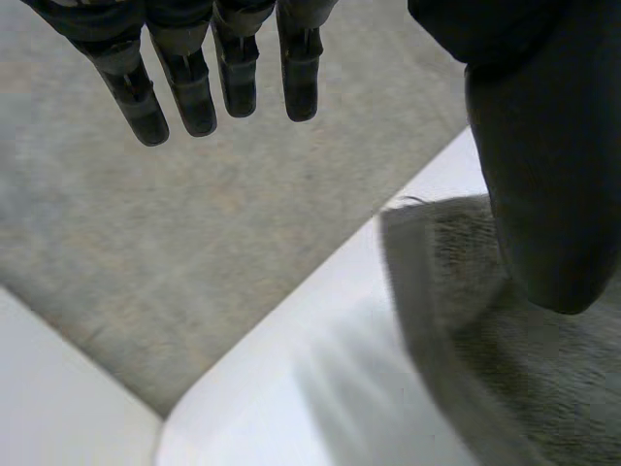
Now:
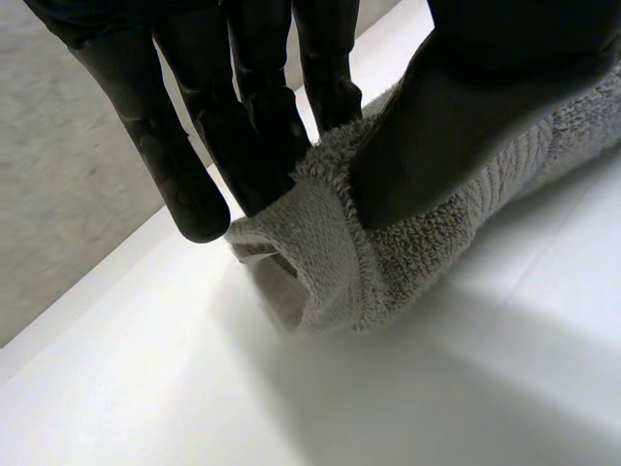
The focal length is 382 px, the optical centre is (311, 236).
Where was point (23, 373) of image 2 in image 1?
[274, 390]
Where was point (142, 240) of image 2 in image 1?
[364, 249]
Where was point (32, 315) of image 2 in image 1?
[248, 325]
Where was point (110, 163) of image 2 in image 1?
[325, 168]
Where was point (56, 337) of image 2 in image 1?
[299, 352]
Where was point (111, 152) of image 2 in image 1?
[326, 156]
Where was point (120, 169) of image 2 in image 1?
[335, 174]
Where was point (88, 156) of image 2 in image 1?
[306, 161]
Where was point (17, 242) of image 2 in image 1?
[240, 250]
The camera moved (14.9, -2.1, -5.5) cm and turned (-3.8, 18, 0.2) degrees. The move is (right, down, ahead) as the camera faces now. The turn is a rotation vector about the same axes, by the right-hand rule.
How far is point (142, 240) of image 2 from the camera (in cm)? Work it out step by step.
In image 1: (364, 249)
Lens distortion: small
With the camera's turn undone = (364, 249) rotated by (3.8, -18, -0.2) degrees = (243, 223)
Disparity in x = 243 - 142 = 101 px
Pixels from centre = 243 - 311 = -68 px
Depth = (focal length * move right - pixels from centre * move ahead) / disparity = (382 * 14.9 - (-68) * (-5.5)) / 101 = (5691.8 - 374) / 101 = 5317.8 / 101 = 52.7 cm
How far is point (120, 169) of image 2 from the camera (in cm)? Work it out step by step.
In image 1: (335, 174)
Lens distortion: small
With the camera's turn undone = (335, 174) rotated by (3.8, -18, -0.2) degrees = (212, 145)
Disparity in x = 212 - 120 = 92 px
Pixels from centre = 212 - 311 = -99 px
Depth = (focal length * move right - pixels from centre * move ahead) / disparity = (382 * 14.9 - (-99) * (-5.5)) / 92 = (5691.8 - 544.5) / 92 = 5147.3 / 92 = 55.9 cm
